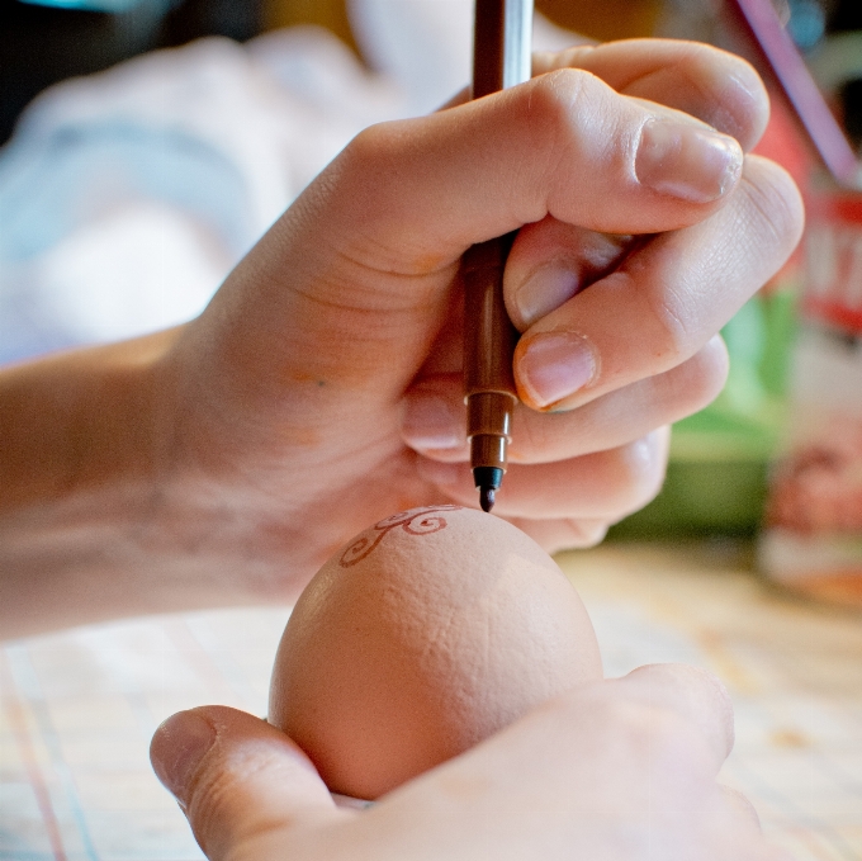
Depth of the egg at [424, 647] from the viewer? Roughly is fine. Write numbers in words.
Answer: eighteen centimetres
Which of the pen barrel at [487, 353] and the surface at [701, 695] is at the greater distance from the camera?
Answer: the pen barrel at [487, 353]
Tell me: the surface at [762, 179] or the surface at [524, 160], which is nearer the camera?
Answer: the surface at [524, 160]
